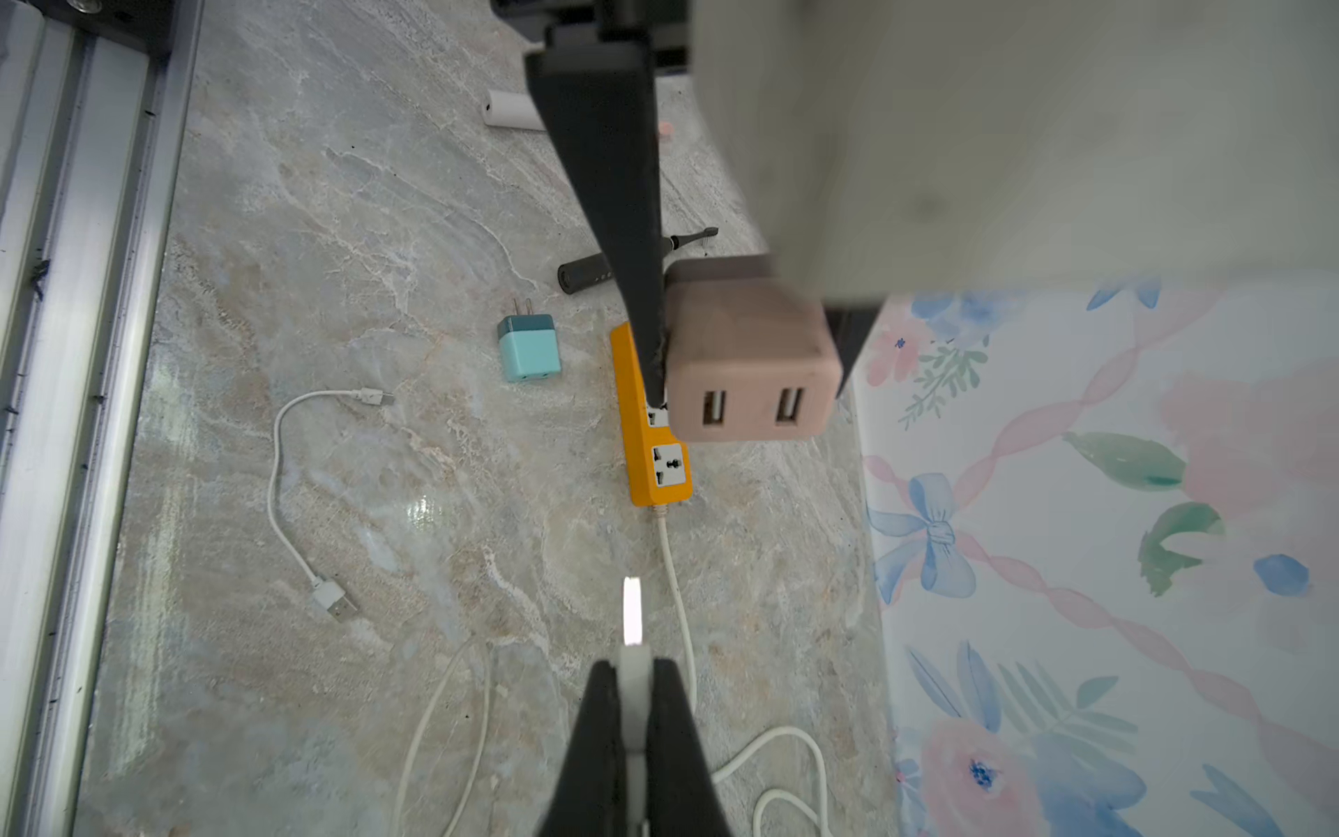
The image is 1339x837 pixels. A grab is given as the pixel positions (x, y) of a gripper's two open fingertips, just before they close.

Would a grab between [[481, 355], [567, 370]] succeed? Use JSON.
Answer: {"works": true}

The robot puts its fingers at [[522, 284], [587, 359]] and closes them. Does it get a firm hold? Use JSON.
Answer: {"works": false, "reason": "slips"}

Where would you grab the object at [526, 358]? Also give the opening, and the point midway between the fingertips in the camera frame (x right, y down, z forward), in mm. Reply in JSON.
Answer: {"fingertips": [[492, 308], [559, 389]], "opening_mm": 80, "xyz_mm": [-94, -53, 386]}

